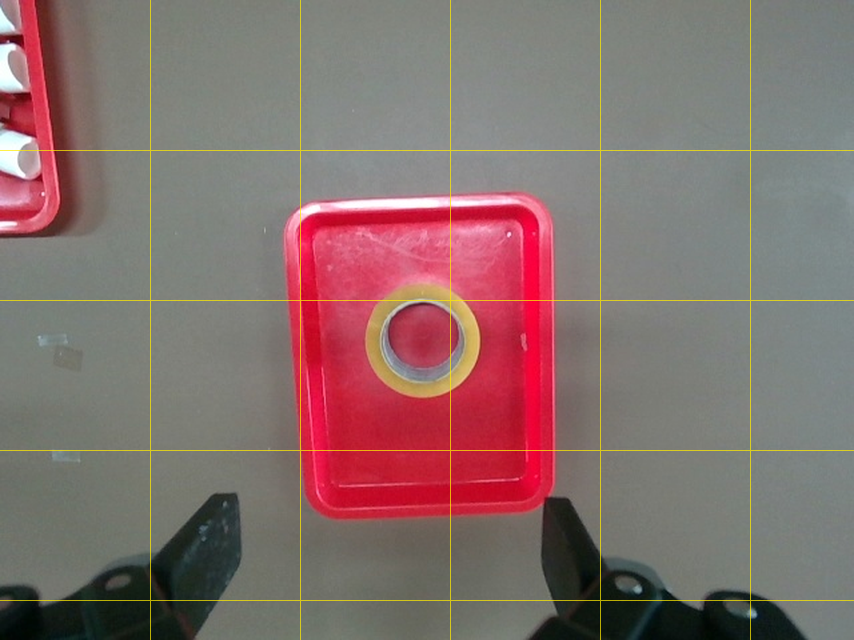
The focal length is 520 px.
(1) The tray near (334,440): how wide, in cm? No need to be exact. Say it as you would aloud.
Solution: twenty-seven centimetres
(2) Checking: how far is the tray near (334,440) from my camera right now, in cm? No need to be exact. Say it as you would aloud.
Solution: fifty-seven centimetres
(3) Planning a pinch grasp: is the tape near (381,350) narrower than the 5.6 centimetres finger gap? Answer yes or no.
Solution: no
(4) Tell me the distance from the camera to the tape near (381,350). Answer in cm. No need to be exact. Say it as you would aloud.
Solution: fifty-one centimetres
